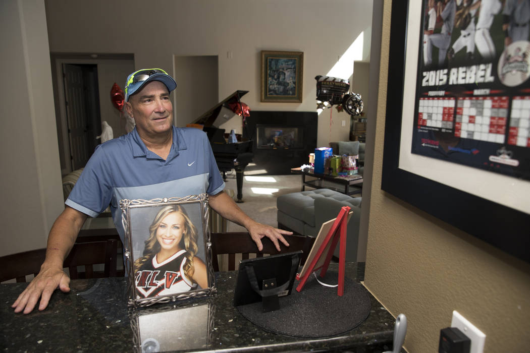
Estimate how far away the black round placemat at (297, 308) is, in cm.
101.4
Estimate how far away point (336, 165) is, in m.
6.18
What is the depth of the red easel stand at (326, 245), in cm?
106.2
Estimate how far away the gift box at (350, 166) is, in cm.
616.4
